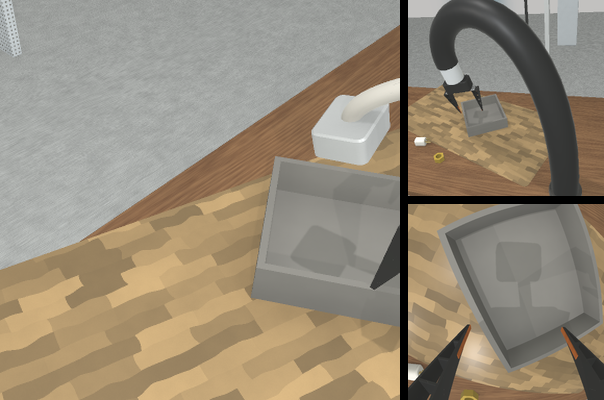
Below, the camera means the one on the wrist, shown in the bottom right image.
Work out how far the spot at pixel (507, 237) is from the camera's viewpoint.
I'd estimate 5.8 in.
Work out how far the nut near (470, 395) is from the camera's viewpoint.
I'd estimate 7.9 in.
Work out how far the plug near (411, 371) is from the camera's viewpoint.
I'd estimate 6.4 in.
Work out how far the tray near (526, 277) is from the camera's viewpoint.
I'd estimate 6.5 in.
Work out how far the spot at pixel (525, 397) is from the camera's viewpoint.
I'd estimate 9.6 in.
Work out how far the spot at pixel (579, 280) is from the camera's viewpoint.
I'd estimate 6.8 in.
